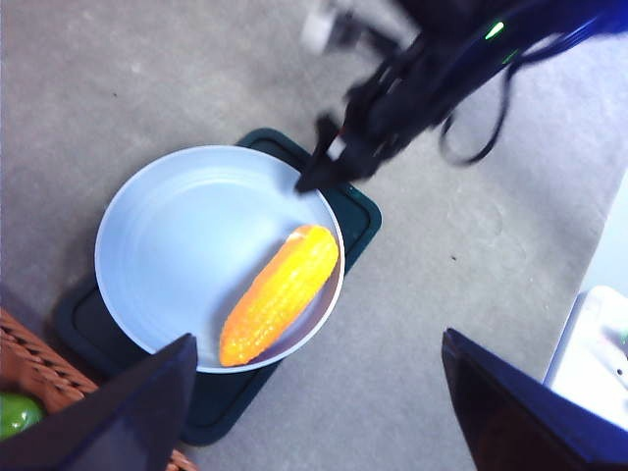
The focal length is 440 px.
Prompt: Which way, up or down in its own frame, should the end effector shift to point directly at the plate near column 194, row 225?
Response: Down

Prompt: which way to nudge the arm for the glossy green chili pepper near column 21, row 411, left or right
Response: Left

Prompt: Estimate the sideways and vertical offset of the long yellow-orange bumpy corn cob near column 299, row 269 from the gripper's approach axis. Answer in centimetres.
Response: Left by 1.9 centimetres; down by 8.0 centimetres

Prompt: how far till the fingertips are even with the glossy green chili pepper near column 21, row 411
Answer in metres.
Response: 0.120 metres

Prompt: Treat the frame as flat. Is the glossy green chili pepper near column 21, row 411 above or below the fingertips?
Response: Below

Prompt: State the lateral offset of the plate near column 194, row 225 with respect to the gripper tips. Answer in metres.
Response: Left by 0.117 metres

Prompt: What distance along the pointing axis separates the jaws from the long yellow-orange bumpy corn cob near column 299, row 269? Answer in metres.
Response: 0.222 metres

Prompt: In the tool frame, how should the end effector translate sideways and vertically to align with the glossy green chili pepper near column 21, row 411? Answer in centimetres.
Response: Left by 19.1 centimetres; down by 13.2 centimetres

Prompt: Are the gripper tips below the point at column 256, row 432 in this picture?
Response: No

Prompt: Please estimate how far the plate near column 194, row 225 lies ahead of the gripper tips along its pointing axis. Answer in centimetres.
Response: 28.0 centimetres

